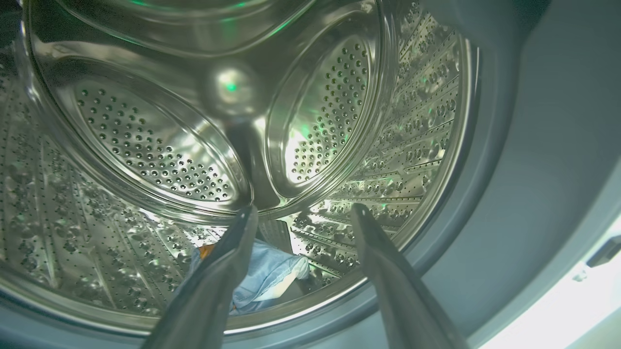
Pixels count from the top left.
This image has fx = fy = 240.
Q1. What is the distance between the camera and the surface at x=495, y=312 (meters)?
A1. 0.117 meters

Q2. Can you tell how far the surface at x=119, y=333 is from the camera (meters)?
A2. 0.179 meters

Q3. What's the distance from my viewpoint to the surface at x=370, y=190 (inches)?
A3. 15.6 inches

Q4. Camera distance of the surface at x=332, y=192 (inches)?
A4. 17.8 inches

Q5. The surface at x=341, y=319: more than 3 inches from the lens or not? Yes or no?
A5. yes

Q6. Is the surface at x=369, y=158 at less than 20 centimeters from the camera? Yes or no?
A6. no

